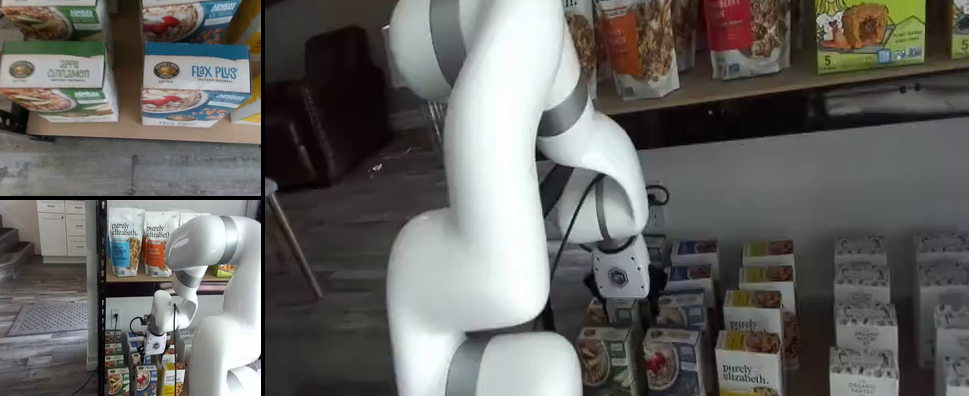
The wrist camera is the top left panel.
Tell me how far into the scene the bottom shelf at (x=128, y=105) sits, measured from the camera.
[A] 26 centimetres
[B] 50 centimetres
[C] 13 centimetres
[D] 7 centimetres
[B]

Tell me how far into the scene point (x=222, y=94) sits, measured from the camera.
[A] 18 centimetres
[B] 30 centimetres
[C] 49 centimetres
[B]

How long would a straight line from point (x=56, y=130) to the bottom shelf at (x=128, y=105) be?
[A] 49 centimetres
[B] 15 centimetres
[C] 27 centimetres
[B]

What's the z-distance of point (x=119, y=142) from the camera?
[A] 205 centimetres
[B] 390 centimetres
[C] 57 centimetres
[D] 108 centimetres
[C]

